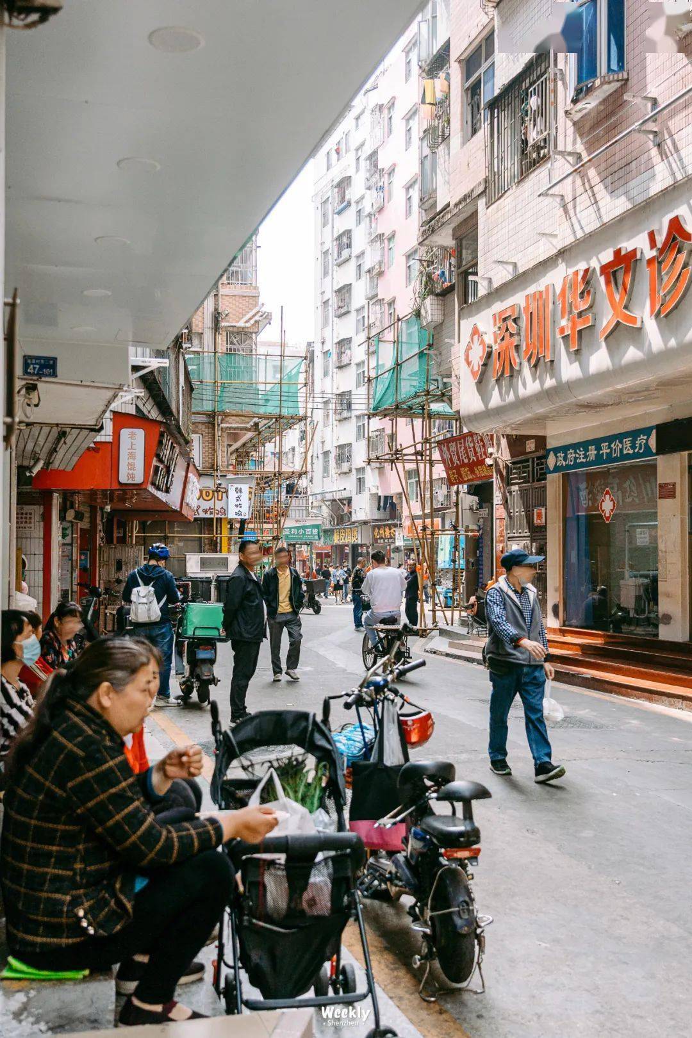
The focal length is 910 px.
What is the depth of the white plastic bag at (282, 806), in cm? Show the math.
Edges: (266, 773), (315, 833)
Actual size ≈ 27.0 cm
Size in the image = √((315 − 266)² + (833 − 773)²) = 77 px
Depth = focal length × actual size ÷ size in the image = 910 × 27.0 ÷ 77 = 319.1 cm
